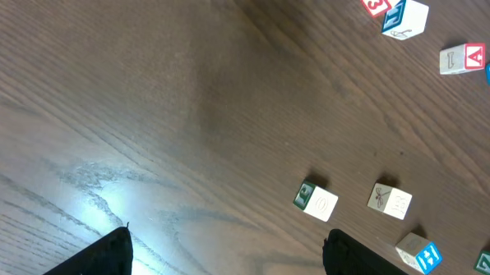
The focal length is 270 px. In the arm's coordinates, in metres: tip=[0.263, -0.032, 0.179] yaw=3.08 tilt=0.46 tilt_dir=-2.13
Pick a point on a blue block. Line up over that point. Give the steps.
Blue block: pixel (428, 258)
Going straight down, the gripper lands at: (186, 170)
Error right in the image ≈ 0.281 m
Error up in the image ≈ -0.106 m
Image right, in the arm's axes = (cos(yaw), sin(yaw)) = (cos(3.08), sin(3.08)) = (-0.998, 0.062)
Image up, in the arm's axes = (-sin(yaw), cos(yaw)) = (-0.062, -0.998)
Move = error right × image right + error up × image up = 0.281 × (-0.998, 0.062) + (-0.106) × (-0.062, -0.998) = (-0.274, 0.123) m
Goal = tip + move = (0.263, -0.032) + (-0.274, 0.123) = (-0.011, 0.091) m
Length of the move = √((-0.274)² + 0.123²) = 0.300 m
Lined up before moving (within 0.02 m)? 0.300 ≥ 0.02, so no
